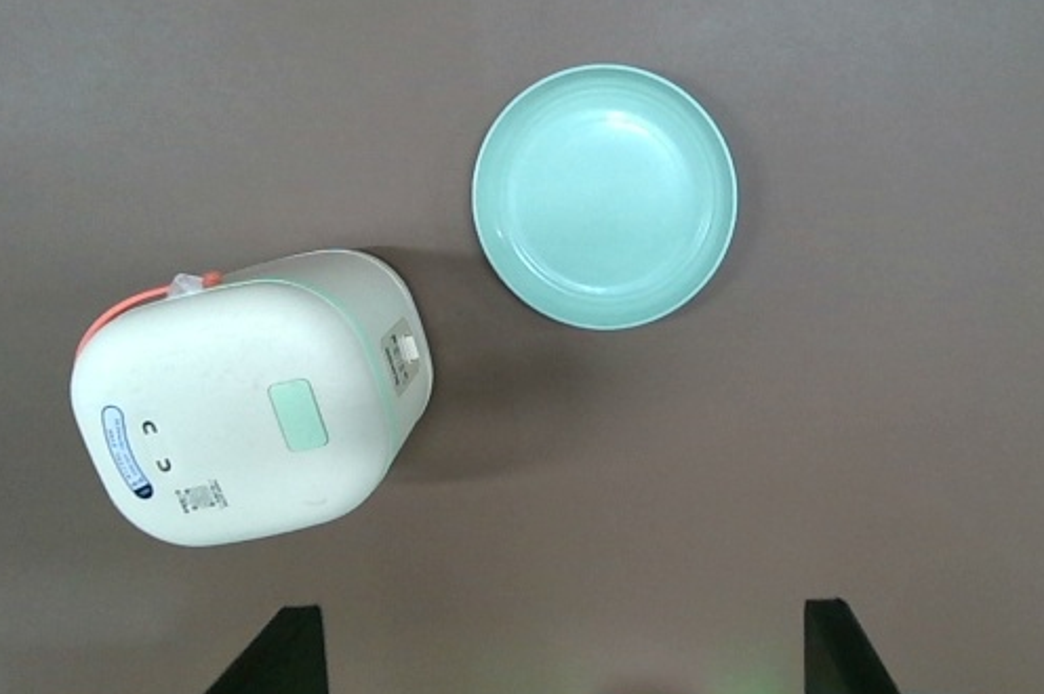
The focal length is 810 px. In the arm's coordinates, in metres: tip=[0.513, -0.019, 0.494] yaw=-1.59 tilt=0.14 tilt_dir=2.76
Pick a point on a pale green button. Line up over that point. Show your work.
Pale green button: at (293, 398)
Where the gripper would land: (644, 221)
Error right in the picture ≈ -0.207 m
Error up in the picture ≈ -0.078 m
Picture right, in the arm's axes = (cos(yaw), sin(yaw)) = (cos(-1.59), sin(-1.59)) = (-0.019, -1.000)
Picture up, in the arm's axes = (-sin(yaw), cos(yaw)) = (1.000, -0.019)
Move = error right × picture right + error up × picture up = -0.207 × (-0.019, -1.000) + (-0.078) × (1.000, -0.019) = (-0.074, 0.208) m
Goal = tip + move = (0.513, -0.019) + (-0.074, 0.208) = (0.439, 0.189) m
Distance to move = √((-0.074)² + 0.208²) = 0.221 m
Lined up before the move (within 0.02 m)? 0.221 ≥ 0.02, so no
